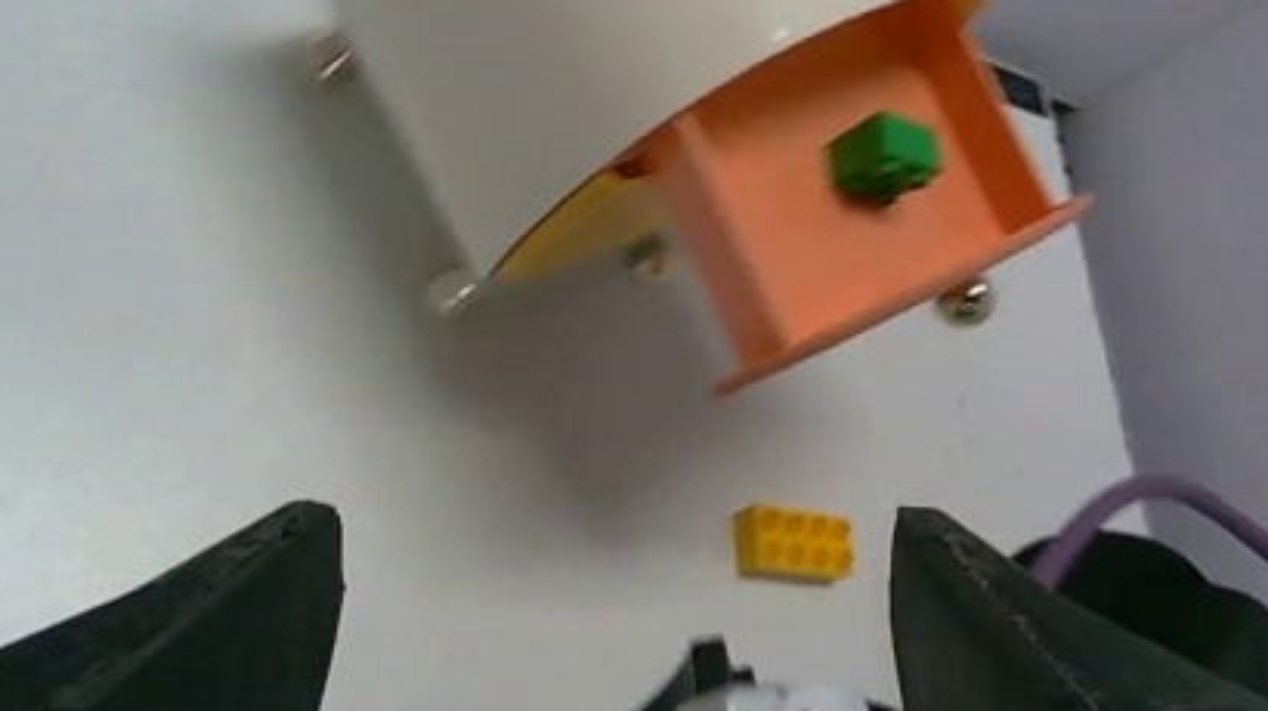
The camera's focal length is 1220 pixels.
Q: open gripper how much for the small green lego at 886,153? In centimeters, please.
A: 3.0
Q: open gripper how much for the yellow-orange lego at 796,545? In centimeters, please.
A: 3.8
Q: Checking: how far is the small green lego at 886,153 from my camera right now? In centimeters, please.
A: 46.0
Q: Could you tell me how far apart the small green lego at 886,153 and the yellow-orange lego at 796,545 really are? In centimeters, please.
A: 23.6
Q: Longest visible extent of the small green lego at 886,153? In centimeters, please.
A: 4.3
